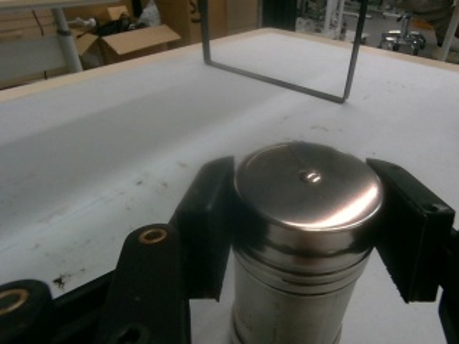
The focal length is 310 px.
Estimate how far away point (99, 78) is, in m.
0.353
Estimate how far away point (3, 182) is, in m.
0.198
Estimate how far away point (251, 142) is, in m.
0.251
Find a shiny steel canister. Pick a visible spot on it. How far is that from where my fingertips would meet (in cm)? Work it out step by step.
Where the fingertips would meet: at (295, 193), depth ≈ 11.4 cm
Shiny steel canister: at (309, 189), depth ≈ 7.1 cm
Ahead = object depth − fingertip depth = 7.1 − 11.4 = -4.3 cm
Right of the fingertips ≈ 0.0 cm
Down from the fingertips ≈ -0.4 cm
Straight-line distance = √(ahead² + right² + down²) = √((-4.3)² + 0.0² + (-0.4)²) = 4.3 cm
